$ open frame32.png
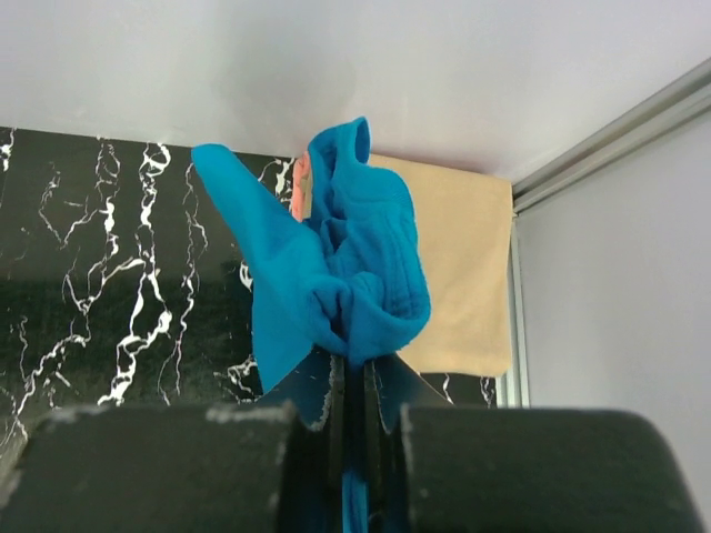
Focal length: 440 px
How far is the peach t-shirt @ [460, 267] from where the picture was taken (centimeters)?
Approx. 45.5 cm.
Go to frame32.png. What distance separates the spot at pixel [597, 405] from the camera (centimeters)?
Approx. 44.1 cm.
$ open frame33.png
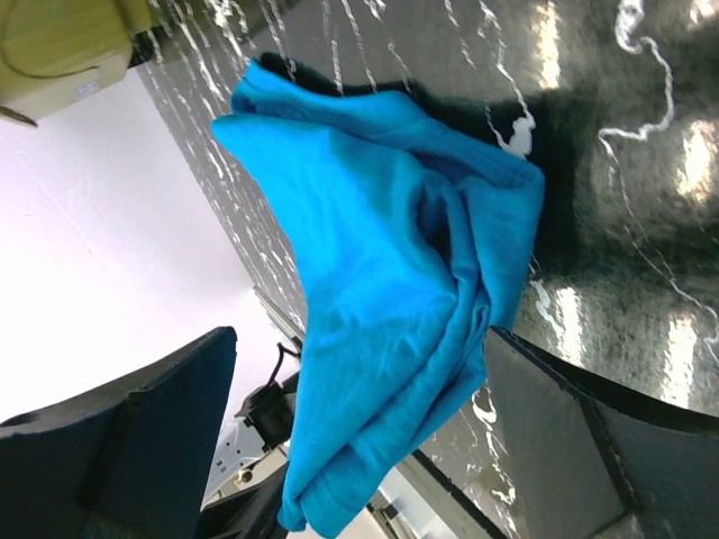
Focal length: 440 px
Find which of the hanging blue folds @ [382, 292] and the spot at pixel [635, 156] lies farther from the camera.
The hanging blue folds @ [382, 292].
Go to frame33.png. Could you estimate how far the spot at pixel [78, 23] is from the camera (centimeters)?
Approx. 37.7 cm.
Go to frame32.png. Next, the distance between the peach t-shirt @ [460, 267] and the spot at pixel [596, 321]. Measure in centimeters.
Approx. 15.3 cm.
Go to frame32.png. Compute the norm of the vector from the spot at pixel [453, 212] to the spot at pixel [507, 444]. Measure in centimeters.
Approx. 44.6 cm.
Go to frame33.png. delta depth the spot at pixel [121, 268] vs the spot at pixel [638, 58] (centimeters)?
Approx. 69.4 cm.
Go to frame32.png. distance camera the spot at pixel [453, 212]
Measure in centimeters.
Approx. 46.3 cm.
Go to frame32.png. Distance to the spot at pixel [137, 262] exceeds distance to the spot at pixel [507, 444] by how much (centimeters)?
Approx. 38.9 cm.
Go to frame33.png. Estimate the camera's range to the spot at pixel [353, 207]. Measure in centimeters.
Approx. 17.5 cm.
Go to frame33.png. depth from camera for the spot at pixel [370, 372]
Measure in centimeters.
Approx. 17.8 cm.
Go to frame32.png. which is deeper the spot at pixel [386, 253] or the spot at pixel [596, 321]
The spot at pixel [596, 321].
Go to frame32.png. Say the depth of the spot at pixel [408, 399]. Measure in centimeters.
Approx. 8.1 cm.
